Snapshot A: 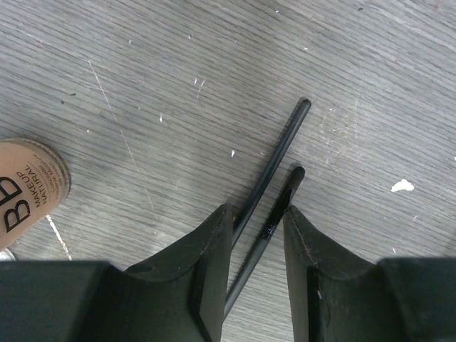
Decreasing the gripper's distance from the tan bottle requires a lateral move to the left.
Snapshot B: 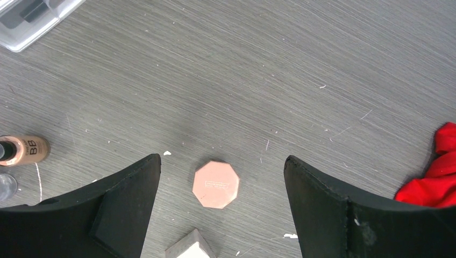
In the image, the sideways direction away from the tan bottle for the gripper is right.
